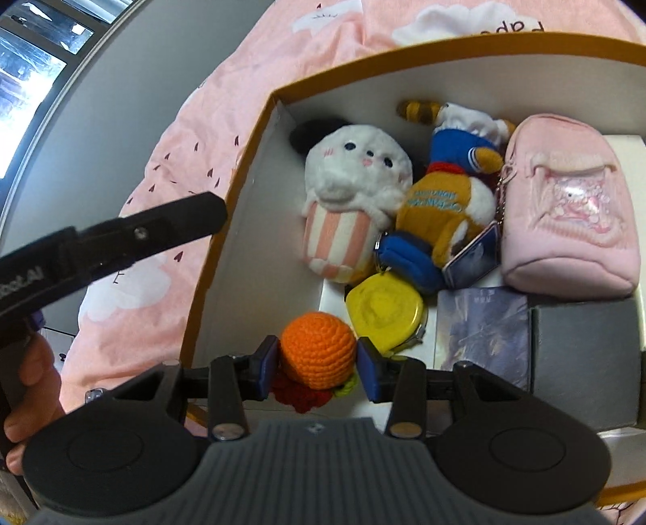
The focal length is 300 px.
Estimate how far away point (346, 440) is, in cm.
5.3
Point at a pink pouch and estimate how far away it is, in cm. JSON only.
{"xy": [570, 243], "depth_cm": 10.9}
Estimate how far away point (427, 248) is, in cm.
15.5
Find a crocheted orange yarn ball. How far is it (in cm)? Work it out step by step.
Pixel: (317, 343)
Endpoints: (318, 311), (318, 389)
Apparent span = 389 - 311 = 78 px
True span ≈ 3.3 cm
Distance from the camera = focal length · true span / apparent span = 300 · 3.3 / 78 = 12.7 cm
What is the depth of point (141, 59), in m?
0.907
